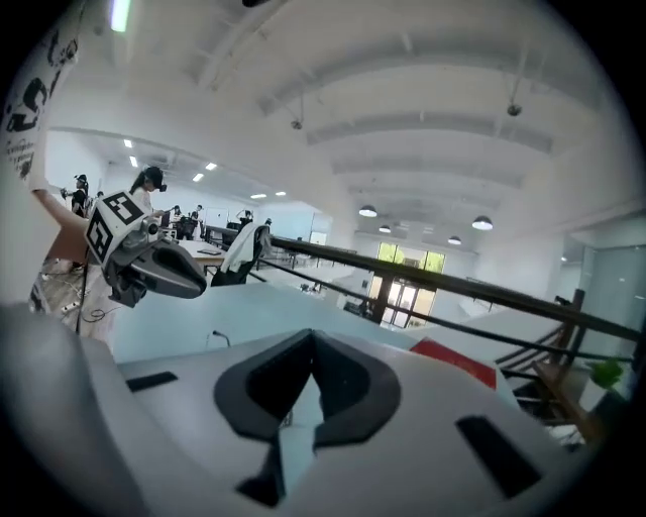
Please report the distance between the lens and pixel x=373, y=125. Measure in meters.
2.592 m.
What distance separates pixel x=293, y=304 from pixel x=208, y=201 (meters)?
6.207 m.
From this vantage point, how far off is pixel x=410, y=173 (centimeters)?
369.0 cm.
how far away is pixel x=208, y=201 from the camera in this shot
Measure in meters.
4.864 m.
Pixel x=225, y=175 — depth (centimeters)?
448.3 cm.
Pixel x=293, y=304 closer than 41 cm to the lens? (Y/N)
N.
